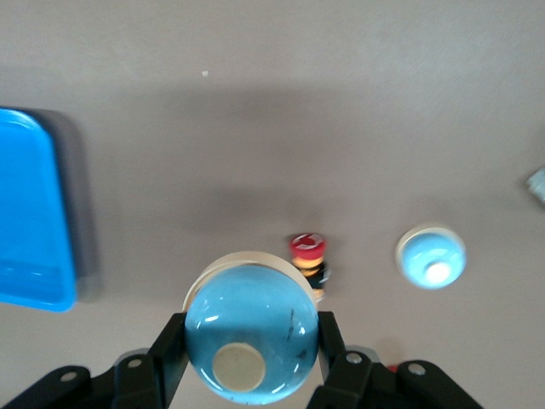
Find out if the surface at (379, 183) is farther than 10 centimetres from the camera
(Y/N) Y
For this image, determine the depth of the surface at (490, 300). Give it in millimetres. 358 millimetres
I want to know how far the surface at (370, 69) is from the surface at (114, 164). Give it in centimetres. 29.7 centimetres
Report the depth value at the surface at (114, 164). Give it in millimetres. 382 millimetres
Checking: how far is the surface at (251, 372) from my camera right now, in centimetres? 12.6 centimetres
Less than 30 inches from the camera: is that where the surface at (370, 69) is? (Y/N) Y
